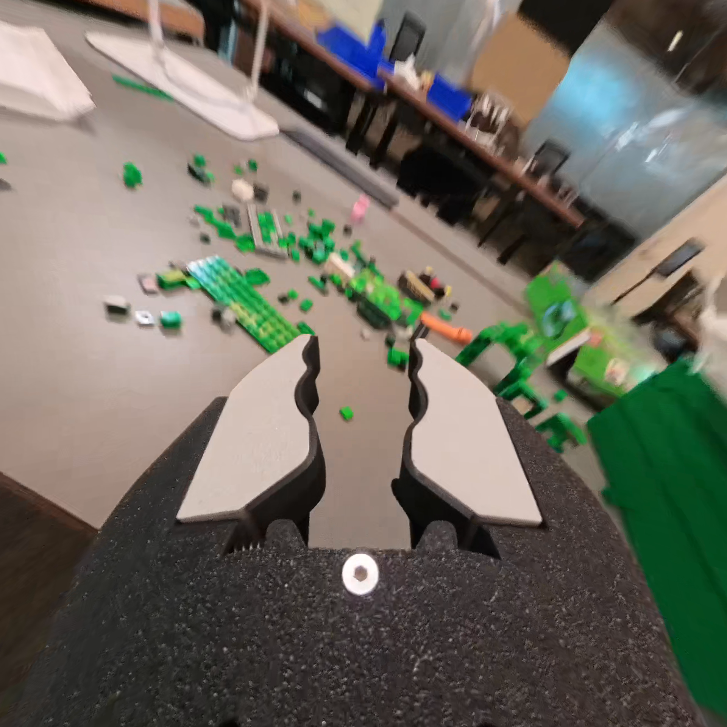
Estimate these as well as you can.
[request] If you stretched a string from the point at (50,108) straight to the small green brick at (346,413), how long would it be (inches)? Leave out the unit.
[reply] 14.4
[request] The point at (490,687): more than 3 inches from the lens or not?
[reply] No
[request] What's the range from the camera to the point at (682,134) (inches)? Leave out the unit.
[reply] 105.3
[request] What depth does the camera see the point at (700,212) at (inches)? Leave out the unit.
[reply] 113.5
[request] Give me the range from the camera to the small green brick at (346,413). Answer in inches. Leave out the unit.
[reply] 8.7
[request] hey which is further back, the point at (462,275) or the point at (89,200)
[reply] point at (462,275)
